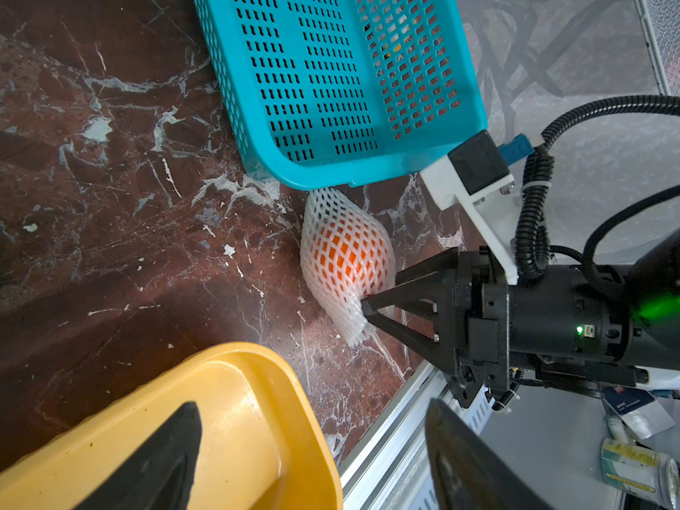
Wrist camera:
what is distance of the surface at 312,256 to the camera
9.7 inches.
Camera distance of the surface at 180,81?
9.1 inches.
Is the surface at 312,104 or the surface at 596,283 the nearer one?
The surface at 596,283.
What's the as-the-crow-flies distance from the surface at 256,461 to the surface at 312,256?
6.4 inches.
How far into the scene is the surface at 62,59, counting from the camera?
7.2 inches.
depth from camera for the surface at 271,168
6.2 inches.
